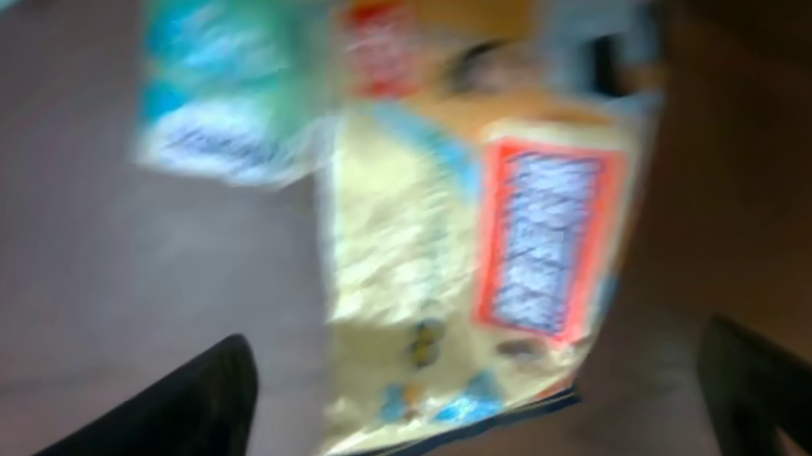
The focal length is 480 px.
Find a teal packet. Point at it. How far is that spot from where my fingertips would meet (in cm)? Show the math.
Where the fingertips would meet: at (463, 367), depth: about 9.5 cm
Teal packet: at (232, 106), depth: about 13.7 cm
Forward = object depth - fingertip depth = 13.7 - 9.5 = 4.2 cm
Right of the fingertips: about -6.6 cm
Down from the fingertips: about -5.9 cm
Distance = sqrt(forward^2 + right^2 + down^2) = sqrt(4.2^2 + (-6.6)^2 + (-5.9)^2) = 9.8 cm
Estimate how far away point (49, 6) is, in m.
0.14
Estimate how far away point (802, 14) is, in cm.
21.1
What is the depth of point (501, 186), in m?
0.16
